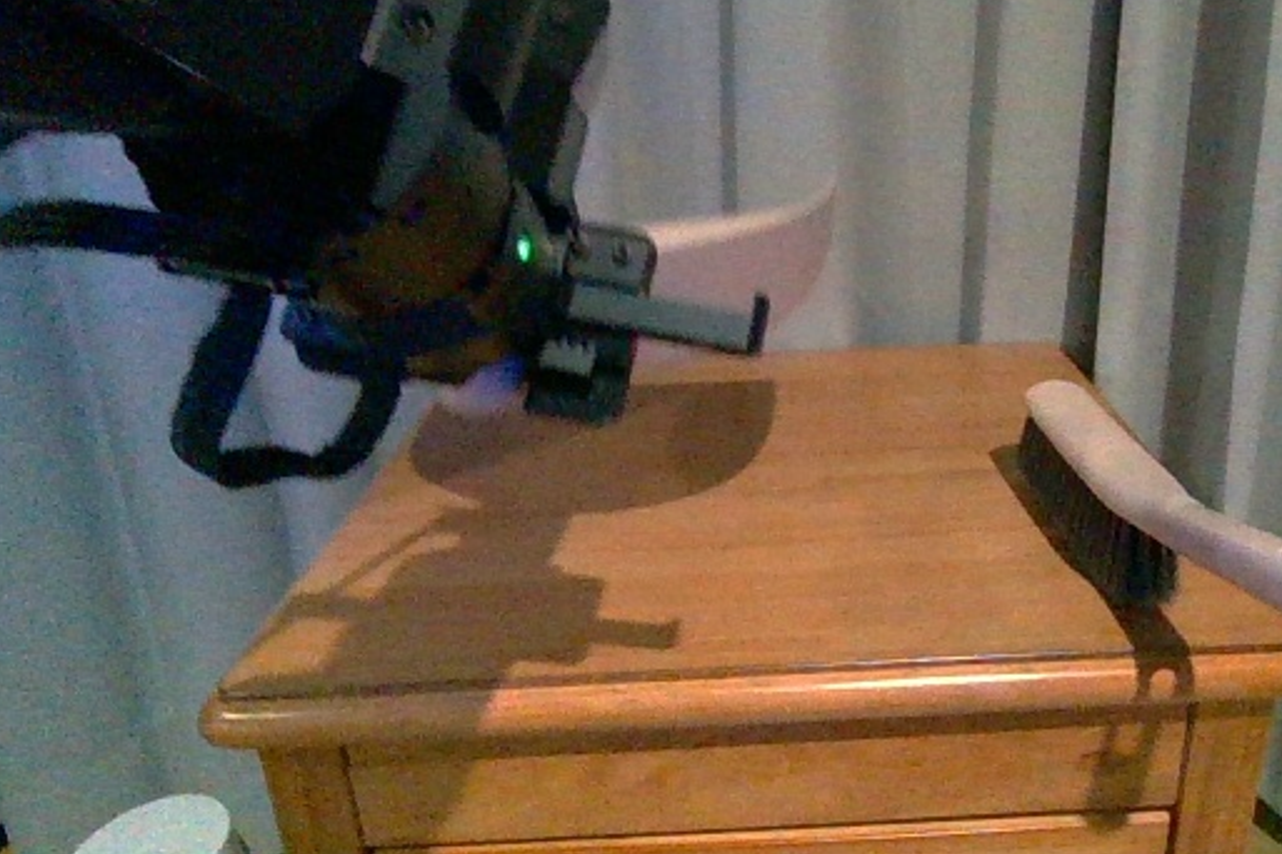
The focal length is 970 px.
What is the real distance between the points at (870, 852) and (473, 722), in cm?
19.3
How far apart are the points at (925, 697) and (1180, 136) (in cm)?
52.4
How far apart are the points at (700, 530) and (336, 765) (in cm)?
19.3
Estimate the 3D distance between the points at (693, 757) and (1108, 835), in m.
0.208
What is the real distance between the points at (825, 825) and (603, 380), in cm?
27.2
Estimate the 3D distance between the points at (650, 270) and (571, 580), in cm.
27.6
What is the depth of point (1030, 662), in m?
0.435
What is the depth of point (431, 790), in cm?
44.3
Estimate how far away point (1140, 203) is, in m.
0.736
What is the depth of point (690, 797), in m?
0.453
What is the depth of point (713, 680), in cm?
41.4
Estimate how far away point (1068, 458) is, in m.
0.525
